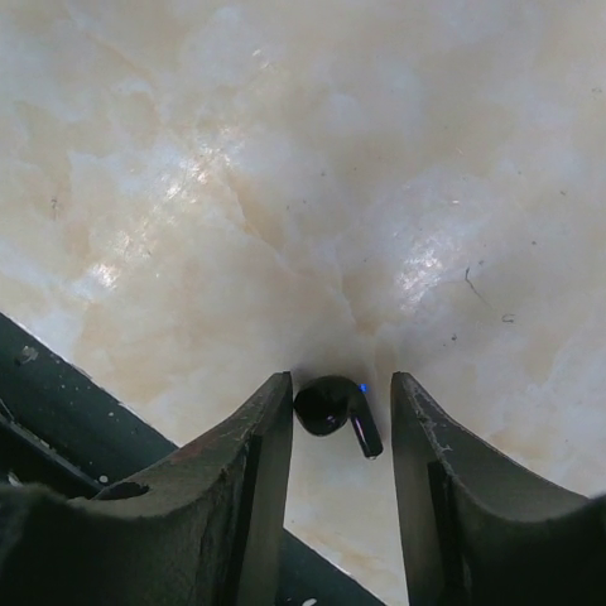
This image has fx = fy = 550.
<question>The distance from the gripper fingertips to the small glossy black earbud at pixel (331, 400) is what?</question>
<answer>The fingertips are 0.6 centimeters from the small glossy black earbud at pixel (331, 400).</answer>
